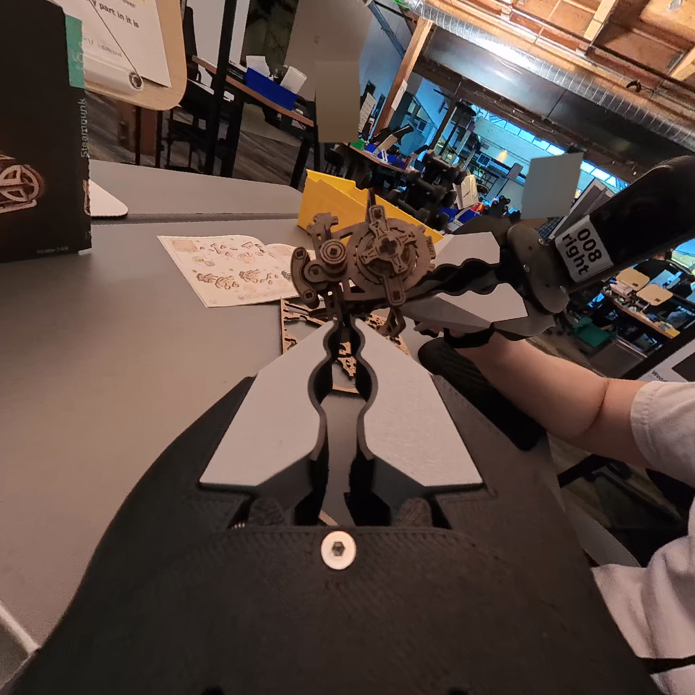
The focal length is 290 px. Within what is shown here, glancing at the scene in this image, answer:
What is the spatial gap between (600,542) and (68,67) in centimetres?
80.2

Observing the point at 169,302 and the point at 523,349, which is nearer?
the point at 169,302

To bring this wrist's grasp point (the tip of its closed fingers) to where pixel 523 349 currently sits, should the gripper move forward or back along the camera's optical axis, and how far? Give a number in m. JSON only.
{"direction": "forward", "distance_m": 0.196}

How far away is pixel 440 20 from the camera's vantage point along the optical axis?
4519 mm

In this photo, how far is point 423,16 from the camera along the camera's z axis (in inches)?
179.55

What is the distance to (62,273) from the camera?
0.247m

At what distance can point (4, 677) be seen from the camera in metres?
0.103

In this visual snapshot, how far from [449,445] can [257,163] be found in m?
4.819

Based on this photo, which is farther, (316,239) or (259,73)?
(259,73)

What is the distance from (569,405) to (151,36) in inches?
23.41

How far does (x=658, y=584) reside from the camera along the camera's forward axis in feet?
0.816

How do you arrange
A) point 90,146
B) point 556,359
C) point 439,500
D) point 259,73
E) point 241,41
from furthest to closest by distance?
point 241,41 → point 90,146 → point 259,73 → point 556,359 → point 439,500

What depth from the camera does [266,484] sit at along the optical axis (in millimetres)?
65

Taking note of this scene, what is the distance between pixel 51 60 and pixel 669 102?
6.809 metres

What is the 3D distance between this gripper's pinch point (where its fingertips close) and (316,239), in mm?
45

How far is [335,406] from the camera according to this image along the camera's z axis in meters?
0.270

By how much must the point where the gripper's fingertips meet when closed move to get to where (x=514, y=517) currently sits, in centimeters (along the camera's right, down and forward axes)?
(3.4, 4.8, -9.4)

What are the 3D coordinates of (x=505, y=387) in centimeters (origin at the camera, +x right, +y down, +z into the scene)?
(20.0, 5.1, 36.8)

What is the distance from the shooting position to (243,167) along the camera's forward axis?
11.552ft

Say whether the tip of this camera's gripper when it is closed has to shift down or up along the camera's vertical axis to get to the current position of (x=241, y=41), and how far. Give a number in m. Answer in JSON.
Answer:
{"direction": "up", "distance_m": 4.614}

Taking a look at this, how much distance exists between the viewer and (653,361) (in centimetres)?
68.5

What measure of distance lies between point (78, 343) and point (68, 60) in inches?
7.45

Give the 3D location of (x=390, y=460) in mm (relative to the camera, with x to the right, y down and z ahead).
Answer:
(10, 27, 69)

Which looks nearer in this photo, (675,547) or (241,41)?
(675,547)

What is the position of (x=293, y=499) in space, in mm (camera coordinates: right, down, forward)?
(-13, 37, 72)

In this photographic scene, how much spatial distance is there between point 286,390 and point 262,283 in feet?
0.990

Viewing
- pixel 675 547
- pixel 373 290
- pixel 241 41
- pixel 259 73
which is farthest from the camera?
pixel 241 41
